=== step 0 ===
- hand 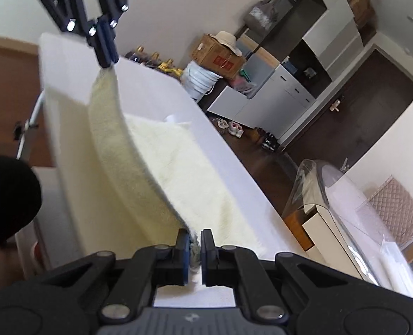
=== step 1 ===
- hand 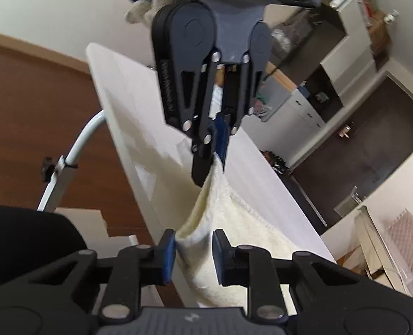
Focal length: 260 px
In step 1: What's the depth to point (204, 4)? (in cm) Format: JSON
{"result_cm": 14}
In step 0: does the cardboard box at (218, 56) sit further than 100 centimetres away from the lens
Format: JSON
{"result": true}
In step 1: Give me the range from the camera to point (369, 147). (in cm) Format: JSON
{"result_cm": 298}
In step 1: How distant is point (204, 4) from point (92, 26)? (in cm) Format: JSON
{"result_cm": 173}
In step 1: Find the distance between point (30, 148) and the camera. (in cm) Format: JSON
{"result_cm": 95}
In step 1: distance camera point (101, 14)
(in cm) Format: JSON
{"result_cm": 141}
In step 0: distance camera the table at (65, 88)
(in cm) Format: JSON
{"result_cm": 32}
